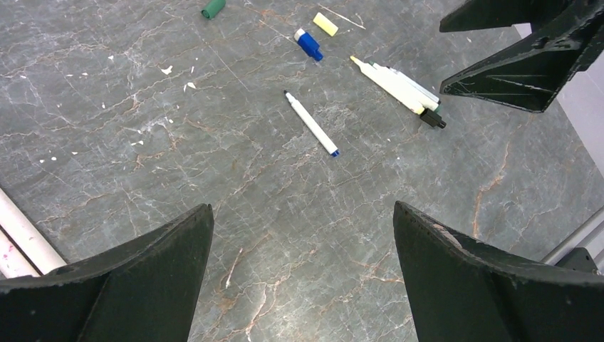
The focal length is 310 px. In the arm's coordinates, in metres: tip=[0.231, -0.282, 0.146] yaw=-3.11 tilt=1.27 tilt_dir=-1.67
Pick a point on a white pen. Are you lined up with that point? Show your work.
White pen: at (325, 142)
Spot straight below the gripper: (247, 244)
Gap right in the picture ≈ 0.072 m
Gap up in the picture ≈ 0.106 m
Picture right, in the arm's axes = (cos(yaw), sin(yaw)) = (cos(-3.11), sin(-3.11)) = (-1.000, -0.032)
Picture up, in the arm's axes = (-sin(yaw), cos(yaw)) = (0.032, -1.000)
Move = gap right × picture right + gap up × picture up = 0.072 × (-1.000, -0.032) + 0.106 × (0.032, -1.000) = (-0.069, -0.108) m
Target = tip + move = (0.231, -0.282) + (-0.069, -0.108) = (0.162, -0.390) m
Length of the move = √((-0.069)² + (-0.108)²) = 0.128 m
Lined up (within 0.02 m)? 0.128 ≥ 0.02, so no
